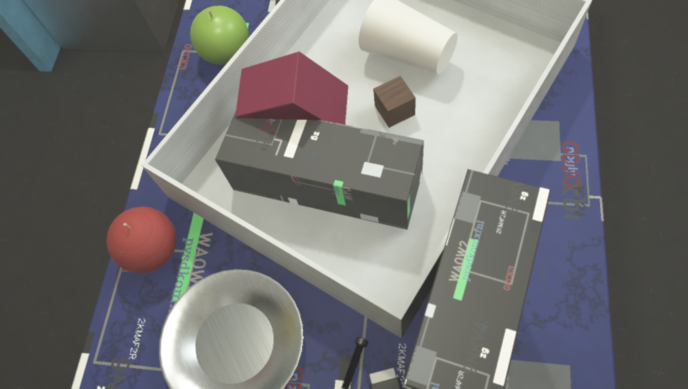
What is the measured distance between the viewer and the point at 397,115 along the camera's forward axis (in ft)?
2.155

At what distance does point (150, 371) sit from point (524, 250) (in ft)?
1.269

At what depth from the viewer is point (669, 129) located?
5.528ft

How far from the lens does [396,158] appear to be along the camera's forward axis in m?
0.572

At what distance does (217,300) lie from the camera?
23.49 inches

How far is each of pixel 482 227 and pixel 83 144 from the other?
1.728 metres

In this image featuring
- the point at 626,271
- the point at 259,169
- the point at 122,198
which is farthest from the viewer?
the point at 122,198

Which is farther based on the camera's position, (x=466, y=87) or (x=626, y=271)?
(x=626, y=271)

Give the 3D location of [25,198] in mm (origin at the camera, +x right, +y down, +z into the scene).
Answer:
(-961, 11, 1793)

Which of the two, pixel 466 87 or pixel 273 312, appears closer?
pixel 273 312

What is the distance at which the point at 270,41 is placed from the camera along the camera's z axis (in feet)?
2.252

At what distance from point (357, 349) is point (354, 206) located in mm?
140

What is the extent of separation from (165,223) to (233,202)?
3.18 inches

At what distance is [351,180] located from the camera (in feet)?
1.859

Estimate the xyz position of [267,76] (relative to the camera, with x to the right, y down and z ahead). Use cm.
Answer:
(-7.7, -11.8, 59.5)

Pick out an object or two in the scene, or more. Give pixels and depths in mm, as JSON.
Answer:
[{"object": "plate", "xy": [231, 334], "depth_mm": 584}, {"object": "block", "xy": [394, 101], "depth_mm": 644}, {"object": "cup", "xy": [406, 36], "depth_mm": 651}, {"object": "bolt", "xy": [354, 361], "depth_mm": 557}]

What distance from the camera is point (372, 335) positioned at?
22.63 inches

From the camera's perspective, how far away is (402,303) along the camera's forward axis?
1.910ft
